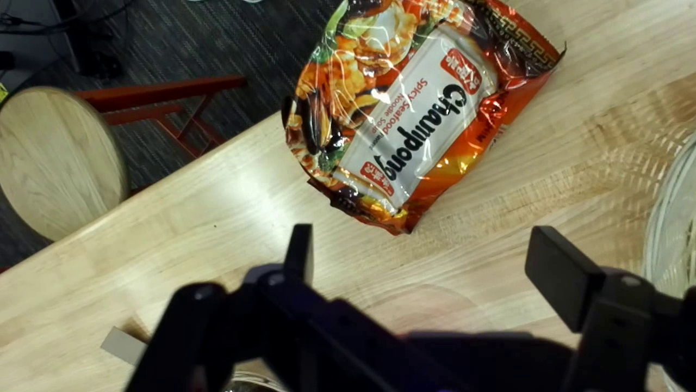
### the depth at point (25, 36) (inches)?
From the viewpoint of this photo, point (25, 36) is 50.4 in away.

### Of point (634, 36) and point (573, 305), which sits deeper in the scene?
Between point (573, 305) and point (634, 36), the one that lies farther from the camera is point (634, 36).

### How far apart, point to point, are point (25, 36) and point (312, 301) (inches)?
Between point (25, 36) and point (312, 301), the distance is 65.1 in.

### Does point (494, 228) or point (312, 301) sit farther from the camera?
Of point (494, 228) and point (312, 301), the camera is farther from point (494, 228).

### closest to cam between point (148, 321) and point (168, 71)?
Between point (148, 321) and point (168, 71), the one closer to the camera is point (148, 321).

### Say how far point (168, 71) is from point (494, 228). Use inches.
distance from point (168, 71) to point (494, 228) is roughly 55.8 in

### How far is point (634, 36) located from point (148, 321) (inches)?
Measured point to point, point (634, 36) and point (148, 321) are 18.9 in apart.

